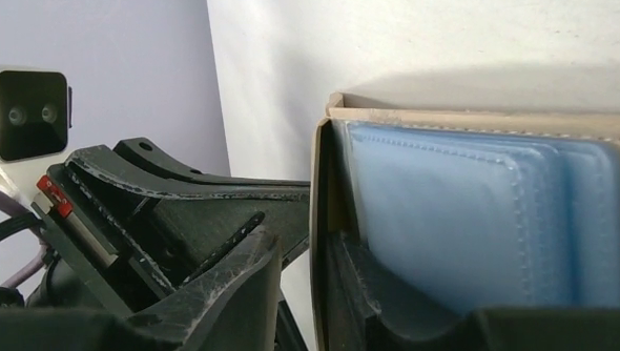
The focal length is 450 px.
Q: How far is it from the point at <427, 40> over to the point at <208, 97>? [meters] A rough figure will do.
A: 0.51
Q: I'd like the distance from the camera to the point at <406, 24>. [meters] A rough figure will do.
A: 0.13
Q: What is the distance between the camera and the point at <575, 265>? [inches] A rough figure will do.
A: 3
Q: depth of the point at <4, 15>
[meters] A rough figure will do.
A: 0.49
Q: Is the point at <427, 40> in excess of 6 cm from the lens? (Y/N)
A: Y
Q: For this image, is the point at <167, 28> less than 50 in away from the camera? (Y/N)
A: Y
